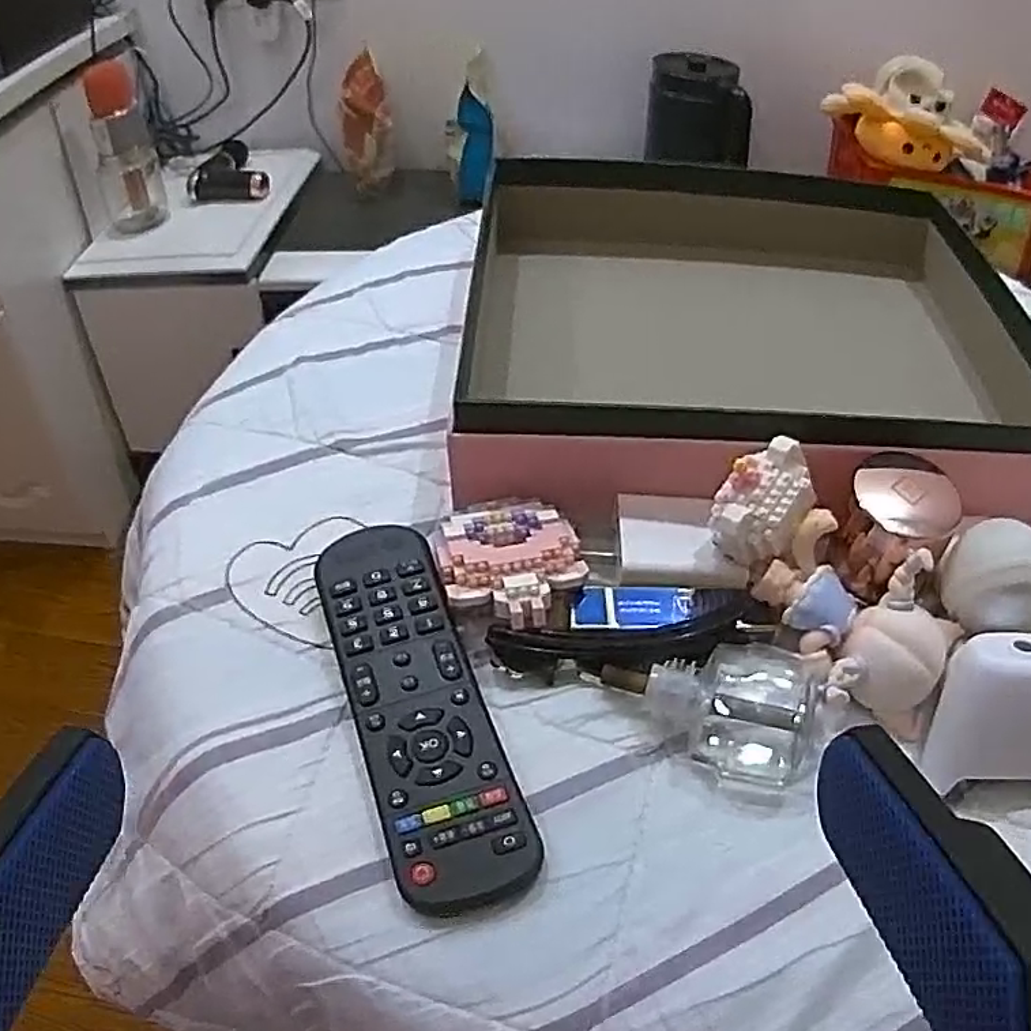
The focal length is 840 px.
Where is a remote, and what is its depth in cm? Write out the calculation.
Pixel: (426, 717)
Endpoints: (356, 739), (483, 700)
Apparent span = sqrt((483 - 356)**2 + (739 - 700)**2) = 133 px
Real span ~ 4.3 cm
Depth = focal length * real span / apparent span = 840 * 4.3 / 133 = 27.2 cm
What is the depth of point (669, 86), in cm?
106.3
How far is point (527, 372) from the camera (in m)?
0.406
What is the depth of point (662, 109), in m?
1.091
